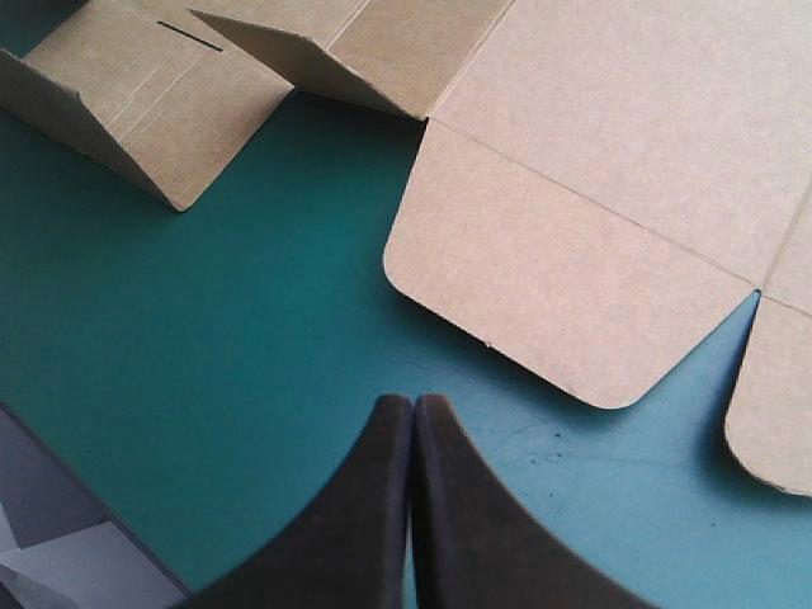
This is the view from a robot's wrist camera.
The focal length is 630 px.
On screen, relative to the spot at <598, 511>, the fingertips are higher.
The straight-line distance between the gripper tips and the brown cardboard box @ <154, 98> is 33 cm.
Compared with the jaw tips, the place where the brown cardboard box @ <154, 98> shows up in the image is higher.
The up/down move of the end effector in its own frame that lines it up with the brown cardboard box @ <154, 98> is 4 cm up.
